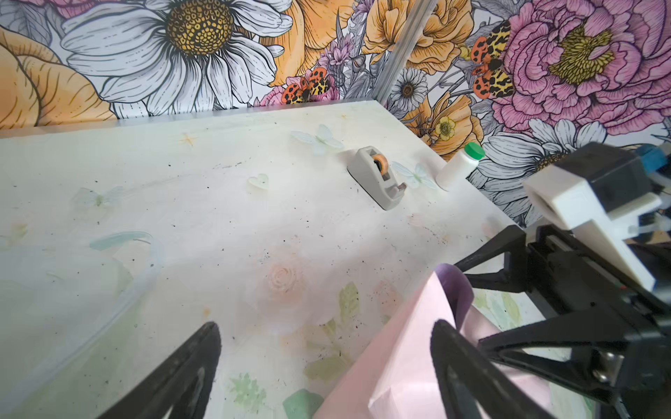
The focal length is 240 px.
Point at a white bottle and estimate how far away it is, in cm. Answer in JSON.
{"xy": [464, 160], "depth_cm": 50.7}
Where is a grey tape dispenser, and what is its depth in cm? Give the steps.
Location: (369, 170)
Edges: (356, 153), (400, 201)
Apparent size = √((400 - 356)² + (201 - 153)²) = 65 px
Physical size ≈ 11.9 cm
Depth = focal length × physical size / apparent size = 240 × 11.9 / 65 = 43.9 cm
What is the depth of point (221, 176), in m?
0.37
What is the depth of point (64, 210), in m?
0.27
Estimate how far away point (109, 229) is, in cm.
26.8
